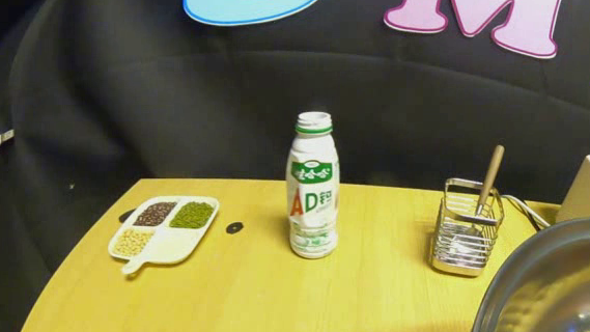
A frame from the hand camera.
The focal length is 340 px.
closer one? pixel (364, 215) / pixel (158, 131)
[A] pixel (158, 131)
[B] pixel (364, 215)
B

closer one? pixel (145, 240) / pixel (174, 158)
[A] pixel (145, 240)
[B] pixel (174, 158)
A

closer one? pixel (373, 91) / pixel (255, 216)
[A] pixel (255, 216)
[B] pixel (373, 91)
A

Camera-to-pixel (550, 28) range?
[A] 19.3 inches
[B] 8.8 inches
A

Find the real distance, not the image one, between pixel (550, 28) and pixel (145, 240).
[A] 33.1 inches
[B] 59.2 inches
A

